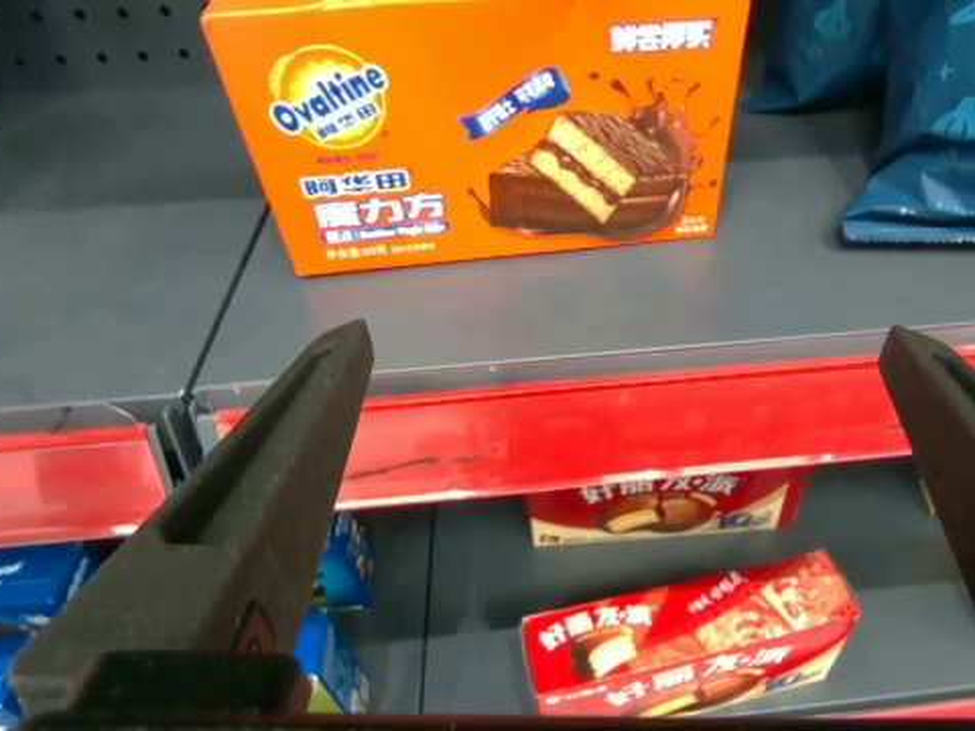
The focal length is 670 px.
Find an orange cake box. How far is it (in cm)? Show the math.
Location: (472, 128)
Opposite edges: (246, 138), (728, 138)
Size in pixels = 728 − 246 = 482 px
Actual size ≈ 20.3 cm
Distance = focal length × actual size ÷ size in pixels = 670 × 20.3 ÷ 482 = 28.2 cm
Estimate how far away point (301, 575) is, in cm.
9.0
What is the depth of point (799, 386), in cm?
26.9
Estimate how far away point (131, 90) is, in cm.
44.6
